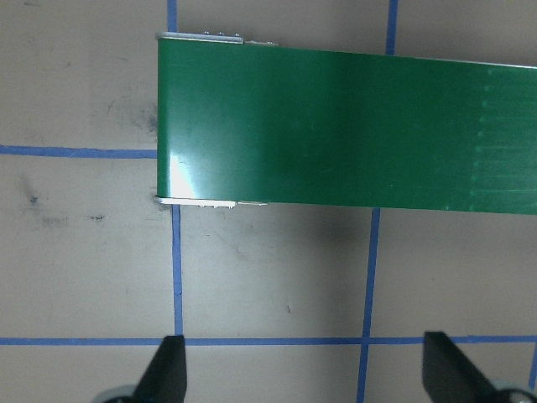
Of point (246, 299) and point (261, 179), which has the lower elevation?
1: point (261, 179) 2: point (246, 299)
2: point (246, 299)
